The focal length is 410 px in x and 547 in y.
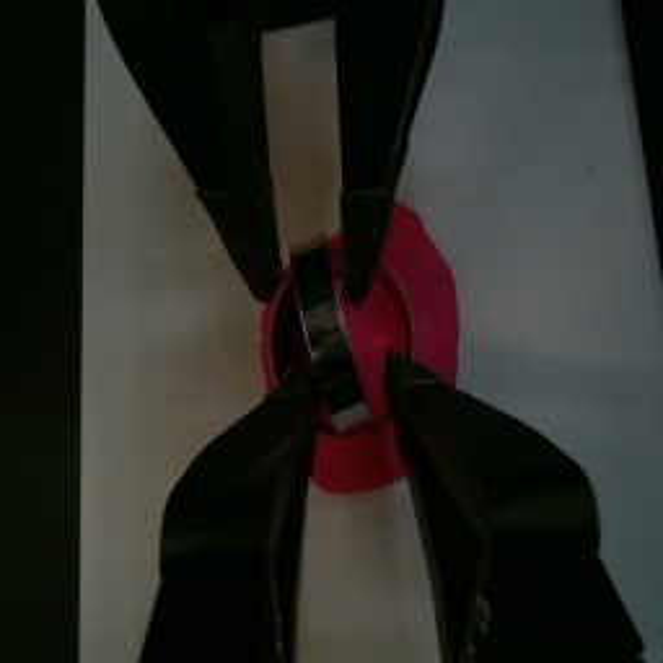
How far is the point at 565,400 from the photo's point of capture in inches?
6.73

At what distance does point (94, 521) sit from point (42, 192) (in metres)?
0.137

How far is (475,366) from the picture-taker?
17.8 centimetres

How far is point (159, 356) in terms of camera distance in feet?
0.661

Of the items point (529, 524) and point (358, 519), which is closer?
point (529, 524)

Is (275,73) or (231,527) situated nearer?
(231,527)

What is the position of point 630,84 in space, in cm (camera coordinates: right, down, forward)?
(13.6, -8.4, 18.1)

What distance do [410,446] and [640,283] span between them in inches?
5.00

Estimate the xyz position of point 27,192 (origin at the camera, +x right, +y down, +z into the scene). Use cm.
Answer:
(-16.8, -5.8, 22.4)

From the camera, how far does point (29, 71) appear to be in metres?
0.232

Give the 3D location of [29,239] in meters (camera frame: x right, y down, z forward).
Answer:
(-0.164, -0.038, 0.220)

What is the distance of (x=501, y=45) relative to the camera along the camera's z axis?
0.632ft

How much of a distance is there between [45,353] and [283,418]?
0.177 metres

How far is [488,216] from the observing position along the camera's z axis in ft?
0.605

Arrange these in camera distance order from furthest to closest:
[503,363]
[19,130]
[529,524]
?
[19,130] → [503,363] → [529,524]

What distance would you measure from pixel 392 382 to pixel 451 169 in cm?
9.7

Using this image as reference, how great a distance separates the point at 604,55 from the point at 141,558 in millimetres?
279

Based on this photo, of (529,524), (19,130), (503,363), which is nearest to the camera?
(529,524)

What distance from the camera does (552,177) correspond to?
0.597 ft

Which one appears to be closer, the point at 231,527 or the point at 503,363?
the point at 231,527

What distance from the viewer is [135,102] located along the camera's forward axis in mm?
220

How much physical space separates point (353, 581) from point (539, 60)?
19.8 cm

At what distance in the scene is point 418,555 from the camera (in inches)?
6.82
